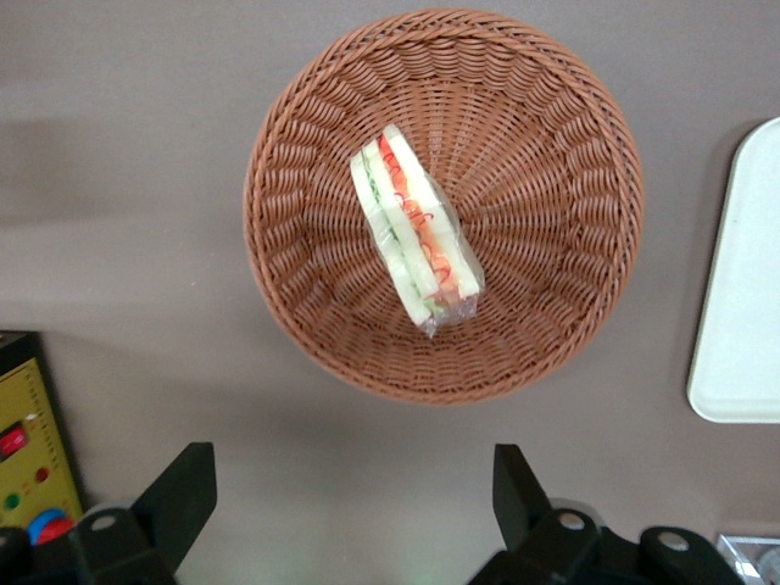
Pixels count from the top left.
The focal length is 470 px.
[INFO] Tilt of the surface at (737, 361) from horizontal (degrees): 0 degrees
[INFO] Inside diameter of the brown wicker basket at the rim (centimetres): 27.4 cm
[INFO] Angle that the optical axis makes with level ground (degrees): 70 degrees
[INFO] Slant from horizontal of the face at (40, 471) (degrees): 88 degrees
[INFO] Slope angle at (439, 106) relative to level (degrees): 3 degrees
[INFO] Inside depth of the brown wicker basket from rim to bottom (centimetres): 4.6 cm
